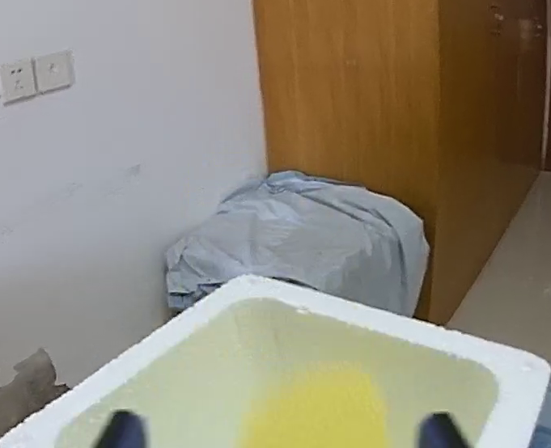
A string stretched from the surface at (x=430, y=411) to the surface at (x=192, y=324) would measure 12.6 cm.
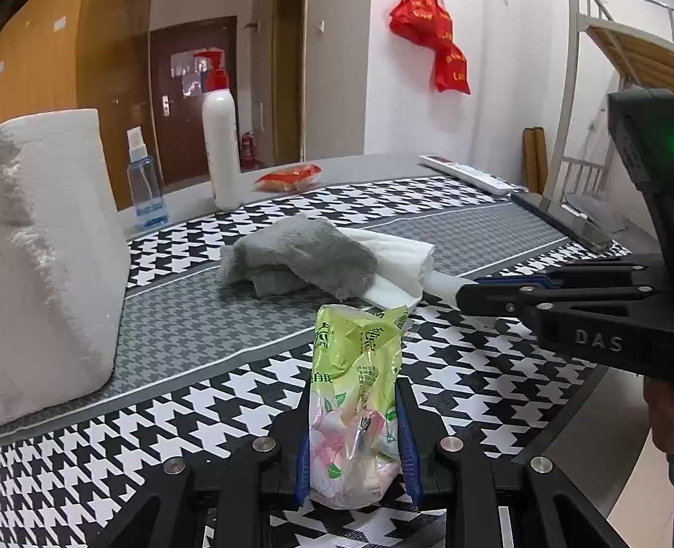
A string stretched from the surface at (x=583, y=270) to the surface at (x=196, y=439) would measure 22.7 cm.
